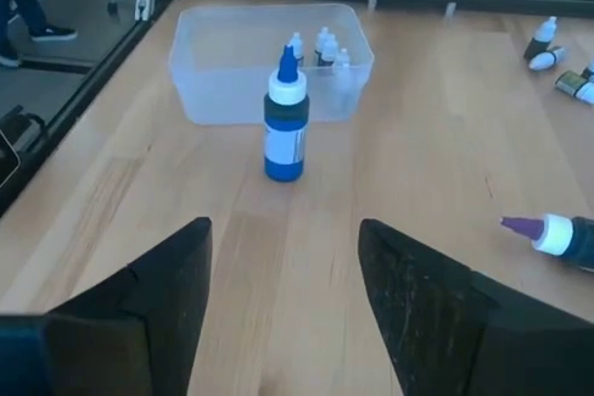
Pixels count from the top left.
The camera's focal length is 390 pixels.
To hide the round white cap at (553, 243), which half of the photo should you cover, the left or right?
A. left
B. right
B.
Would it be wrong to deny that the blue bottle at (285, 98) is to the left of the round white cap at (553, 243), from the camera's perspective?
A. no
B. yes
B.
